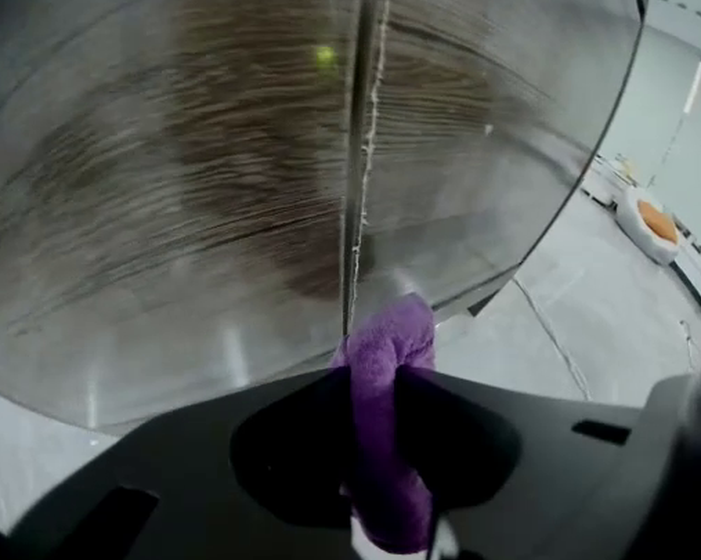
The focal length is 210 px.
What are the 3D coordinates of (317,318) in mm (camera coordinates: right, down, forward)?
(-26, 30, 163)

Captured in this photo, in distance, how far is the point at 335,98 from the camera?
0.058 meters

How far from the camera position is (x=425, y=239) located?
144mm

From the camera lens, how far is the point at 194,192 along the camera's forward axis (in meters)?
0.062

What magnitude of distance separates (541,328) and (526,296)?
11.6 centimetres

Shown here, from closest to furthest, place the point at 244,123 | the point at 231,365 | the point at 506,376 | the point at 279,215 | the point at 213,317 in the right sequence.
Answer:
the point at 244,123 < the point at 279,215 < the point at 213,317 < the point at 231,365 < the point at 506,376

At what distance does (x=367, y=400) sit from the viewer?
8.5 cm

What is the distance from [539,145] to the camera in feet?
0.361

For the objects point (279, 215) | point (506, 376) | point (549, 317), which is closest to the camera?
point (279, 215)

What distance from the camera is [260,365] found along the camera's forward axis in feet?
0.605

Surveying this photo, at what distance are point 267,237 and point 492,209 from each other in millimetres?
176

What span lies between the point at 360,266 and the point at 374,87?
0.099 metres

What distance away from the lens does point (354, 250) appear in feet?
0.403

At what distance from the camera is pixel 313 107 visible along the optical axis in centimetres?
5.8

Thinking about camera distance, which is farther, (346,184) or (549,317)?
(549,317)

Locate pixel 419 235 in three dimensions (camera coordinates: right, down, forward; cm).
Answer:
(4.8, -3.1, 13.8)

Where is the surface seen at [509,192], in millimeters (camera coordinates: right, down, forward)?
(137, -74, 144)

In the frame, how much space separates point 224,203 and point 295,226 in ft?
0.105

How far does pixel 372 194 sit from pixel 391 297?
0.116 metres

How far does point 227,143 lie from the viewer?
0.056 metres

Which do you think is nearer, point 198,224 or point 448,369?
point 198,224

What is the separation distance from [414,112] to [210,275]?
11.7 centimetres
